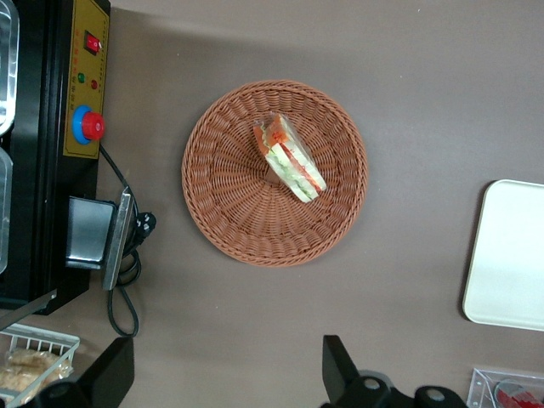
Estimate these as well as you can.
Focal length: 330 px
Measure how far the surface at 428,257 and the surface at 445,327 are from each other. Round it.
14 centimetres

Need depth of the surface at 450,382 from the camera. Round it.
61 centimetres

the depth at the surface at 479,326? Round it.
60 centimetres

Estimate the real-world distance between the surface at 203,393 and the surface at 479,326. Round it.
52 centimetres

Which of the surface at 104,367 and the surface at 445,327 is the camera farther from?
the surface at 445,327

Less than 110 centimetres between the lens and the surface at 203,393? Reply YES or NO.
YES

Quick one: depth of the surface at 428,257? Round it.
59 centimetres

